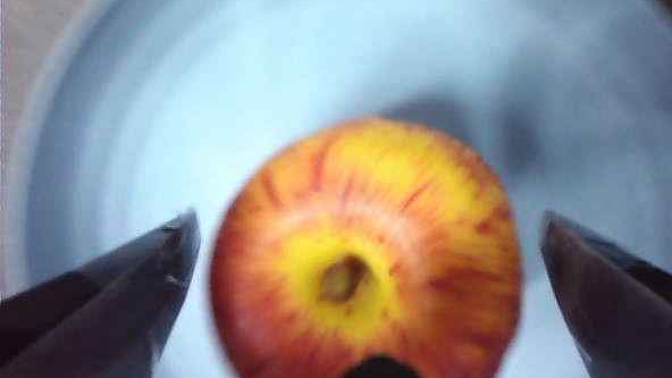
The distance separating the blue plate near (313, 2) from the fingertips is 68 mm.
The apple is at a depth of 90 mm.
